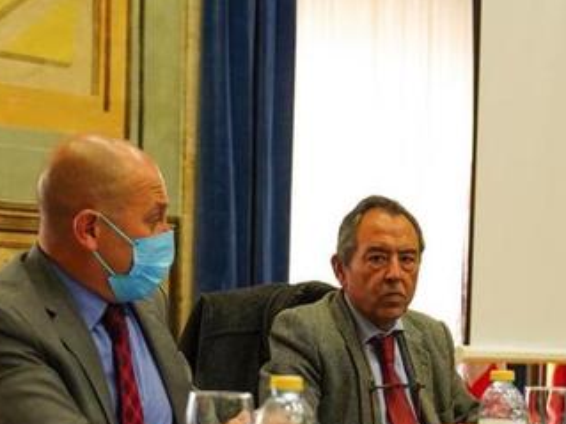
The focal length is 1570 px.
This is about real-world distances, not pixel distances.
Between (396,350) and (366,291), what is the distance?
16 cm

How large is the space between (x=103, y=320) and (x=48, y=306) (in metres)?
0.17

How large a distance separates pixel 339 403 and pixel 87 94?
7.64ft

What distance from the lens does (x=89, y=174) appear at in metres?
2.60

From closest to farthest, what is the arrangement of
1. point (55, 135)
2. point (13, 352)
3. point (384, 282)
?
point (13, 352) < point (384, 282) < point (55, 135)

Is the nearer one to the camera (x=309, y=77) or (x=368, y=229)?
(x=368, y=229)

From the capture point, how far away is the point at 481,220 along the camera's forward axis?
5379 millimetres

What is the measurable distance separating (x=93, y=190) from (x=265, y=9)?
3.40m

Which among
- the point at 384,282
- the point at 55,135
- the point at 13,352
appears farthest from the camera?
the point at 55,135

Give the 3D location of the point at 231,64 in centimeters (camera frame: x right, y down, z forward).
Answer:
(-19, -54, 586)

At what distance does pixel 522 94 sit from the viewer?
5531mm

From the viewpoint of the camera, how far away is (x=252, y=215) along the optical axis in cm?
584

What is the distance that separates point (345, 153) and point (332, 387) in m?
2.94

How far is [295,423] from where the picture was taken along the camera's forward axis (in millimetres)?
1609

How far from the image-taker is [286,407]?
5.32 feet

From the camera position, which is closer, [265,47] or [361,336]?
[361,336]

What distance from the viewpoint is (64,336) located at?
96.1 inches

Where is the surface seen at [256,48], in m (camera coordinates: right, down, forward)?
(-0.10, -0.61, 5.92)

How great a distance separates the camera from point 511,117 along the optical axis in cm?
550

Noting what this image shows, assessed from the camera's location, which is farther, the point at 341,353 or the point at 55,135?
the point at 55,135

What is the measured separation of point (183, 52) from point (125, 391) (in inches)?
130

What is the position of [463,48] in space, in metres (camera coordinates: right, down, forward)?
(0.77, -0.70, 6.72)

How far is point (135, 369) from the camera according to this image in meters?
2.63
